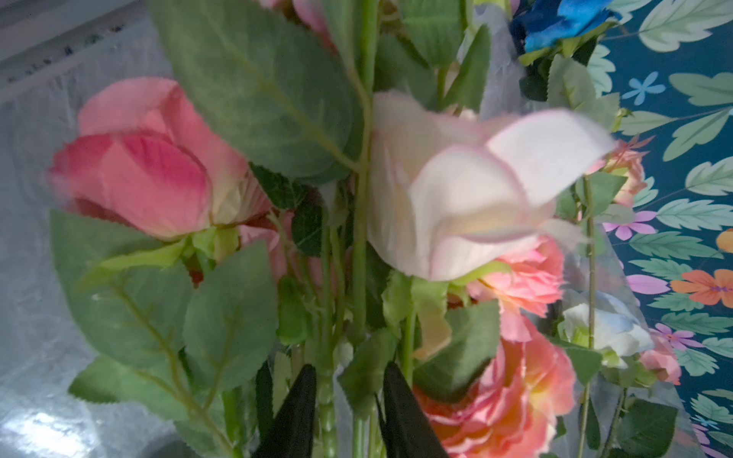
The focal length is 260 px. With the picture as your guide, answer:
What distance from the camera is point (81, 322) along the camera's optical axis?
0.291 ft

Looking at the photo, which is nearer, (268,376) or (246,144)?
(246,144)

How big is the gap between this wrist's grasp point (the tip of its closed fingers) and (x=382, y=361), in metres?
0.012

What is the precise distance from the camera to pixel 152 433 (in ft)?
0.363

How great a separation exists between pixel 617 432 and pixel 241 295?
41.1 centimetres

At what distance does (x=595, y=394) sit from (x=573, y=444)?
0.065m

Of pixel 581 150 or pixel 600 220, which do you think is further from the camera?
pixel 600 220

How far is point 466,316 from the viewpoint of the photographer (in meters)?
0.100

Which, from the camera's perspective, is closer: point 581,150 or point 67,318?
point 581,150

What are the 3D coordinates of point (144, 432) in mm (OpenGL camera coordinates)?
(-90, -82, -110)

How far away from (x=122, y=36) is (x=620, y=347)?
0.395 meters

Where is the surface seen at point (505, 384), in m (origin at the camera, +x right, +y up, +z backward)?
(0.060, -0.057, -0.101)

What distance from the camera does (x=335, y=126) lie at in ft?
0.231

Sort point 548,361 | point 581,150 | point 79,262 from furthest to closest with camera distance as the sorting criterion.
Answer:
point 548,361 → point 79,262 → point 581,150

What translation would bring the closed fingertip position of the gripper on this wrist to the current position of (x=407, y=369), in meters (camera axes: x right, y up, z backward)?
(0.020, 0.000, -0.004)

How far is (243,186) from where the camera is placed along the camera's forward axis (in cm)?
9.5

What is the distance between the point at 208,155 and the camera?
0.087m

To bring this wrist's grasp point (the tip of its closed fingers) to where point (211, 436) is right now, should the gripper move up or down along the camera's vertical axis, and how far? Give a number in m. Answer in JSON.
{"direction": "down", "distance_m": 0.028}

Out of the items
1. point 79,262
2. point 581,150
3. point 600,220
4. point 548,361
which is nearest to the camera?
point 581,150

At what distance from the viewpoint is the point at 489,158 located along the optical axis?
60 mm

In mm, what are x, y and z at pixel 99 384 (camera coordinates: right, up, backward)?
(-95, -54, -95)

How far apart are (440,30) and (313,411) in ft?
0.469

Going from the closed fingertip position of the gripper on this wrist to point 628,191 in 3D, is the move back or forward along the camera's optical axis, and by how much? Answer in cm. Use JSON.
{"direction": "forward", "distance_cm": 13.5}

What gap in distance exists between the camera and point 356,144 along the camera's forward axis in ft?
0.244

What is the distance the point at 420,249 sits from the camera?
7.6 centimetres

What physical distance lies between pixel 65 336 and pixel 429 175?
14.7 centimetres

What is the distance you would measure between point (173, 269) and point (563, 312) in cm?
31.3
